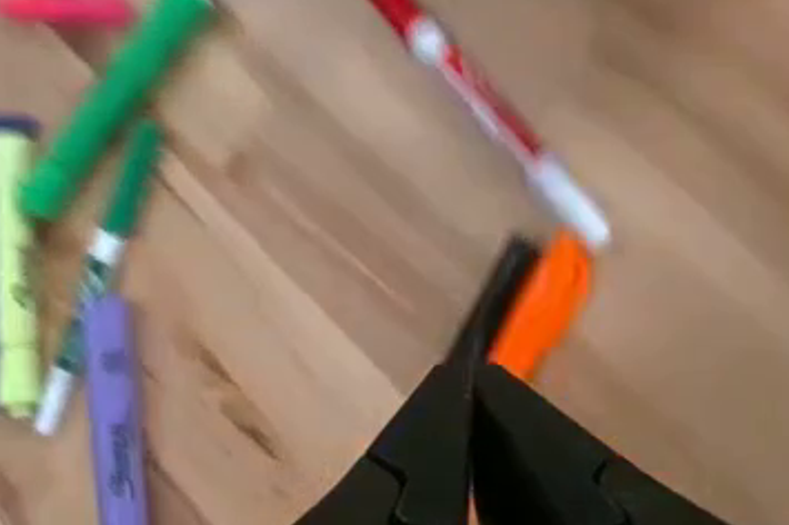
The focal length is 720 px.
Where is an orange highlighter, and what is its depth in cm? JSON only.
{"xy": [552, 296], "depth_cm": 20.9}
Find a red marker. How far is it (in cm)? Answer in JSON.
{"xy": [432, 47], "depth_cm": 23.4}
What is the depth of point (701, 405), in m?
0.20
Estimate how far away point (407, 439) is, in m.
0.08
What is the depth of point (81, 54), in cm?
31.4
